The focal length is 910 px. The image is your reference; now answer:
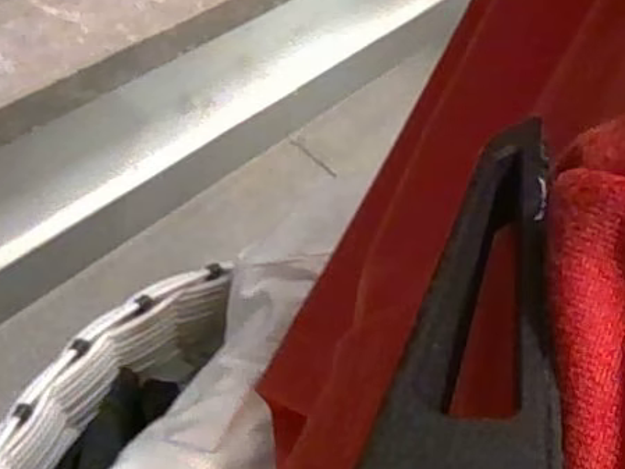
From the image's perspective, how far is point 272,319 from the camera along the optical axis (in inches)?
19.56

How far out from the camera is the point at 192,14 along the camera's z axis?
0.725 m

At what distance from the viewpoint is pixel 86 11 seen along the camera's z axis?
703mm

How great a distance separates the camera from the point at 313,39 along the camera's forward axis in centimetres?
95.3

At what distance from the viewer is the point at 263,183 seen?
0.981m

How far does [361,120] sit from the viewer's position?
3.451ft

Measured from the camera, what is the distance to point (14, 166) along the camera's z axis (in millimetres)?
755

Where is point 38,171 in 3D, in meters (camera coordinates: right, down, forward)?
(-0.210, -0.051, 0.777)

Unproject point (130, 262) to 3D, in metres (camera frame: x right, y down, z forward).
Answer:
(-0.165, 0.025, 0.913)

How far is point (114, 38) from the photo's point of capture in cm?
69.3

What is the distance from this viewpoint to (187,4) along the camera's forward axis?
2.389ft
